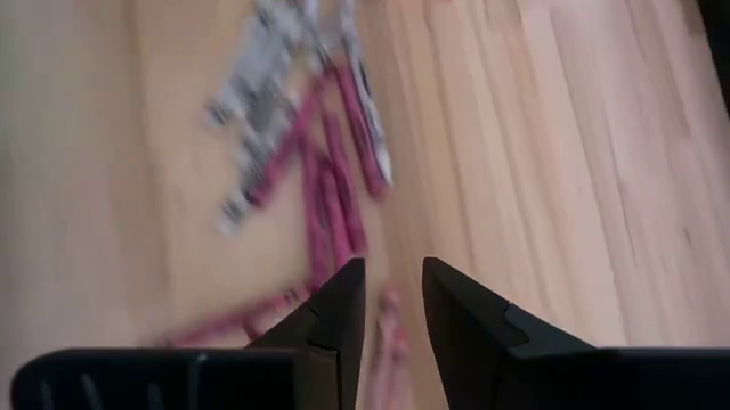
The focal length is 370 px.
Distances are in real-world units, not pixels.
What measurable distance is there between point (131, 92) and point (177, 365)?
195mm

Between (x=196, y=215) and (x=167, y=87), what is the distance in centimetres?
6.9

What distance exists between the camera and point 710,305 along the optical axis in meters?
0.244

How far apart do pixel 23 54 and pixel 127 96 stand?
50 mm

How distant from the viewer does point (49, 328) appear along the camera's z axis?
16.5 cm

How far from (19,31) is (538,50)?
290mm

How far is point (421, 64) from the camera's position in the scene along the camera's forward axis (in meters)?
0.223

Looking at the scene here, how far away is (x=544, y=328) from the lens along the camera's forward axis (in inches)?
2.56

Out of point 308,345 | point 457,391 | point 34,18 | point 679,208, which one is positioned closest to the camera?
point 308,345

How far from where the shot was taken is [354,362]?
0.252 ft

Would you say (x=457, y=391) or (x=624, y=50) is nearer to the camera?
(x=457, y=391)

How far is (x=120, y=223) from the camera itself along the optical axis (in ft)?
0.581

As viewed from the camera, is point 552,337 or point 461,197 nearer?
point 552,337

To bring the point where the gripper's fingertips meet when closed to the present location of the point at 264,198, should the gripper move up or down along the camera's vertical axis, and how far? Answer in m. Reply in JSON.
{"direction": "up", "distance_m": 0.023}

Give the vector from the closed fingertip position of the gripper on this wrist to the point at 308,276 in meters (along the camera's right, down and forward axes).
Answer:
(-0.039, 0.017, 0.083)

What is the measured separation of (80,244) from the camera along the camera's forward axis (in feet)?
0.566

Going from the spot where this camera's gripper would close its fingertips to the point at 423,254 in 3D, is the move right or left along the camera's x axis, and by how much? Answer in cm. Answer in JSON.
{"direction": "right", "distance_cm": 2.3}

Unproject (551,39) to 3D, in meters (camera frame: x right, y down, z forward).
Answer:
(0.126, -0.113, 0.246)

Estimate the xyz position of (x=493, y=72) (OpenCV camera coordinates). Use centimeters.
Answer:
(8.2, -8.5, 23.3)

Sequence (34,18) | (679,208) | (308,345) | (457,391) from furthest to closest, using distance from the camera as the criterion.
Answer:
(679,208), (34,18), (457,391), (308,345)

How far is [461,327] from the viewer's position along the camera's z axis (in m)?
0.077

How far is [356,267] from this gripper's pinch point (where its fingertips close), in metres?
0.017

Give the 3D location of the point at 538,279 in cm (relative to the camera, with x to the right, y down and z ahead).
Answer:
(10.5, 4.3, 22.0)

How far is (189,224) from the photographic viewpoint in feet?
0.602

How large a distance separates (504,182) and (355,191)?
93mm

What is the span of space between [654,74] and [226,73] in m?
0.288

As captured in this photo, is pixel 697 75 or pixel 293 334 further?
pixel 697 75
